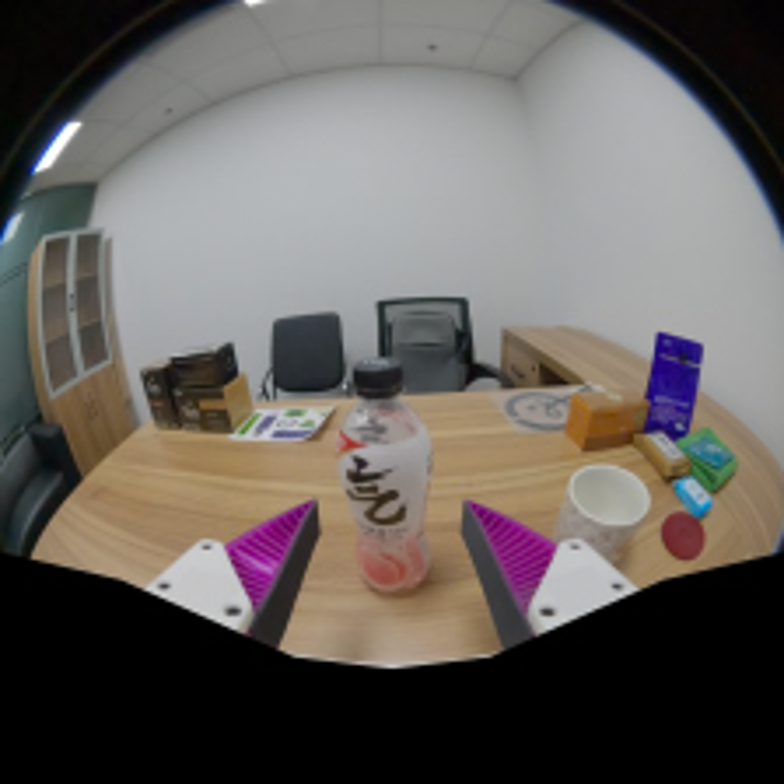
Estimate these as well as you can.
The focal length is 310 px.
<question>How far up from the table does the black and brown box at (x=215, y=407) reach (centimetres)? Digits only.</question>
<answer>8.8</answer>
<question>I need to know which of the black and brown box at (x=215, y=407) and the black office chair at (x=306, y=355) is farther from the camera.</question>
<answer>black office chair</answer>
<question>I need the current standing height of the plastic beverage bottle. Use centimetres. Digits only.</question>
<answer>21.0</answer>
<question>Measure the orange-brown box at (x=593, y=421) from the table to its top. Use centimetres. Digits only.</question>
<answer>7.7</answer>
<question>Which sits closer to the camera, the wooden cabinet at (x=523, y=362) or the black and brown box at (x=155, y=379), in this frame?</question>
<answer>black and brown box</answer>
